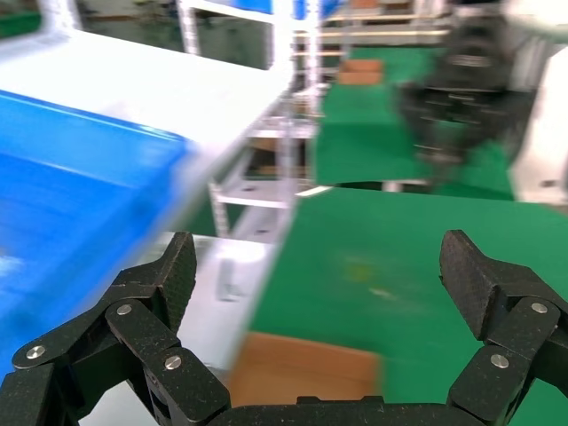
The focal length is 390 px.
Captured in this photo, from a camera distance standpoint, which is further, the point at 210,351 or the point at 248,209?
the point at 248,209

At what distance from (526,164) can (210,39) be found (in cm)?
452.5

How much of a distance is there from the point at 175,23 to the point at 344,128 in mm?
4686

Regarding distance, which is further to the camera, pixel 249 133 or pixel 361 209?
pixel 361 209

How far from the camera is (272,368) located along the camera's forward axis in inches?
21.35

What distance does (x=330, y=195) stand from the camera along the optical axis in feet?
2.99

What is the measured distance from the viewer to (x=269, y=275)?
69.6 cm

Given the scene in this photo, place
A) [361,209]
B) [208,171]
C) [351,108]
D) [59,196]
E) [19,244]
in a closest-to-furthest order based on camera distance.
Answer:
1. [19,244]
2. [59,196]
3. [208,171]
4. [361,209]
5. [351,108]

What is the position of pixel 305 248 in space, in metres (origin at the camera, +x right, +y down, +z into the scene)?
(0.043, 0.069, 0.755)

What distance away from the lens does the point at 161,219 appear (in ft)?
1.19

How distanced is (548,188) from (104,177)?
2070 mm

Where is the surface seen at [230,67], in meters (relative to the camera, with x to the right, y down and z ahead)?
(-0.097, -0.263, 0.703)

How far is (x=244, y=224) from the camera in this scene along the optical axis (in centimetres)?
204.6

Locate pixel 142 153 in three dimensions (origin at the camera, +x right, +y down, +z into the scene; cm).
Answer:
(-13.8, -5.8, 38.1)

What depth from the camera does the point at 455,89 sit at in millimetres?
331

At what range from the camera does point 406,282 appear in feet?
2.19

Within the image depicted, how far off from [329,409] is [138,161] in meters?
0.36

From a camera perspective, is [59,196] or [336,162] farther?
[336,162]

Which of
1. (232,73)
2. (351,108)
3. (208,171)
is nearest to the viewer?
(208,171)

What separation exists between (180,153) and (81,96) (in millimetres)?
309

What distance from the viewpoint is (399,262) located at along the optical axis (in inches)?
28.02

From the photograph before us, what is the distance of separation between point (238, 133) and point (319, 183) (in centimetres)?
100.7

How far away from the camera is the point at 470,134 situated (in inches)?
12.80
